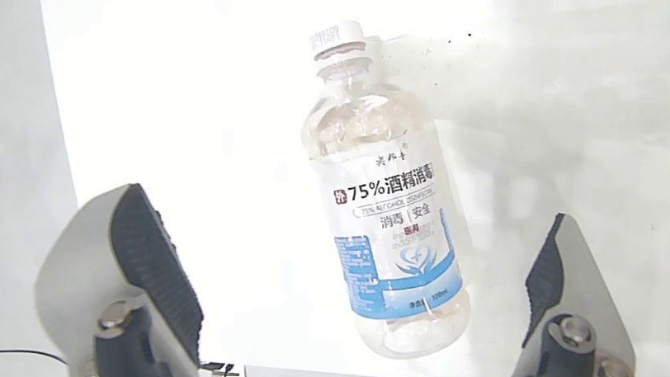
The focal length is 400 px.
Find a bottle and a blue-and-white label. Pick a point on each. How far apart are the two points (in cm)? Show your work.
Bottle: pixel (372, 144), depth: about 18.5 cm
Blue-and-white label: pixel (387, 199), depth: about 18.9 cm
Offset across the image: about 2.6 cm
Depth offset = 18.9 - 18.5 = 0.4 cm
Total distance = sqrt(offset across the image^2 + depth offset^2) = sqrt(2.6^2 + 0.4^2) = 2.6 cm
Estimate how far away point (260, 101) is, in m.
0.260
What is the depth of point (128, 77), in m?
0.277
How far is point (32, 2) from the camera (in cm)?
96.0
